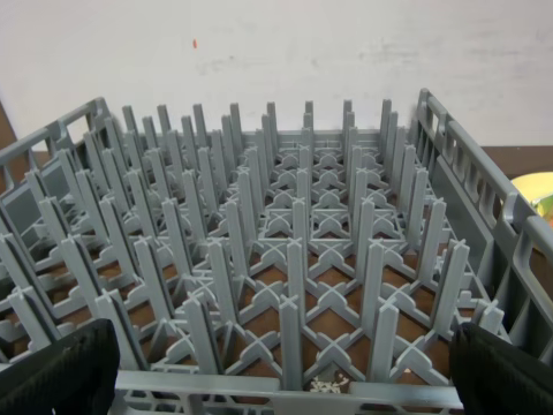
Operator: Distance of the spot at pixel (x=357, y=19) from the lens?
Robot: The z-distance from the camera to the spot at pixel (x=357, y=19) is 19.9 inches.
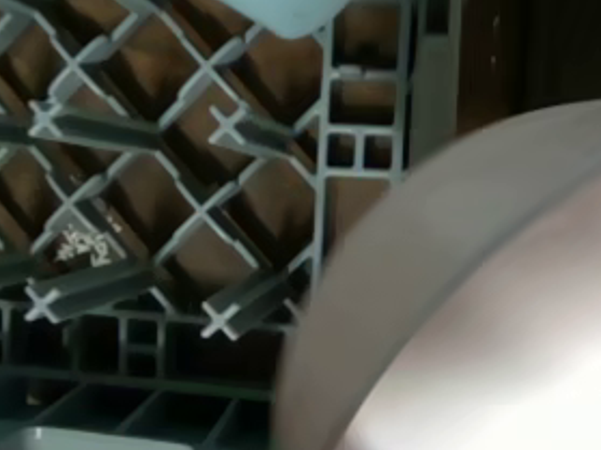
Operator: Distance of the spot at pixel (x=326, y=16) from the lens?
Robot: The z-distance from the camera to the spot at pixel (x=326, y=16) is 7.5 inches.
